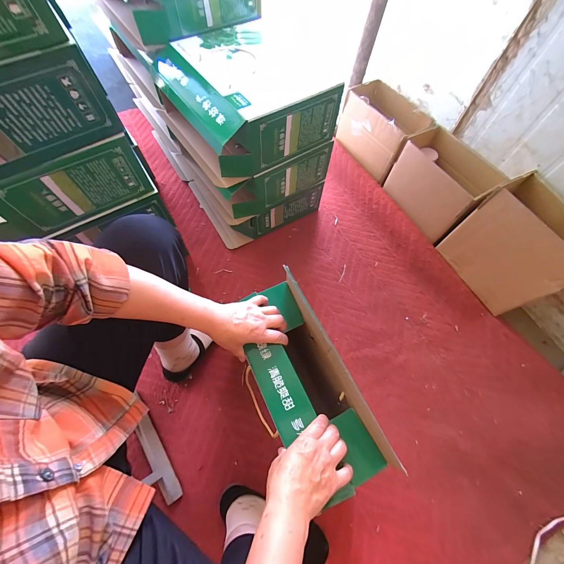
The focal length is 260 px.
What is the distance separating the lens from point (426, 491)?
614mm

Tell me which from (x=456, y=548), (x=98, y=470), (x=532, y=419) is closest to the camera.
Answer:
(x=98, y=470)

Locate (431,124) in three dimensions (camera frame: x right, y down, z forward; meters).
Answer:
(0.488, -0.516, 0.865)

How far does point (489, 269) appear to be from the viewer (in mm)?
730

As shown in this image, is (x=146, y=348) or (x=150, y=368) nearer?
(x=146, y=348)

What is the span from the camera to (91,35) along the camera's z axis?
1.448m

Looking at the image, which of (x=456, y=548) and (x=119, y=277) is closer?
(x=119, y=277)

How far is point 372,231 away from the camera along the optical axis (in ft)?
3.060

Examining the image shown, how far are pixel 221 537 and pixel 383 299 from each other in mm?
713

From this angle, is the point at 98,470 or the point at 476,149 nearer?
the point at 98,470

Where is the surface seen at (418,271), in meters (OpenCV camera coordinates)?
(0.444, -0.034, 0.861)

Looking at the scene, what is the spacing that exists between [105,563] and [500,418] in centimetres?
83.3

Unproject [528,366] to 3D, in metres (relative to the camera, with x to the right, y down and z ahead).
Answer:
(0.647, 0.221, 0.694)

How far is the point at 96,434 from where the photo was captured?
335 mm

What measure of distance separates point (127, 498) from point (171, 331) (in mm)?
281

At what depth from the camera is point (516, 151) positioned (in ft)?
2.276

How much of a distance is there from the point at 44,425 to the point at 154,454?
0.421m

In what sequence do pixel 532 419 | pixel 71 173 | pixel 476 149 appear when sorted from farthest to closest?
1. pixel 476 149
2. pixel 532 419
3. pixel 71 173

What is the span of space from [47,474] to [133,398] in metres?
0.197

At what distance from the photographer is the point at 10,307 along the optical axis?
0.839 ft

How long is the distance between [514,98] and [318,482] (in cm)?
93.8

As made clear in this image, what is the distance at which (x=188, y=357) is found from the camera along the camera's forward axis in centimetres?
63.3

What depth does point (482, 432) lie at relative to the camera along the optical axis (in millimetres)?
663
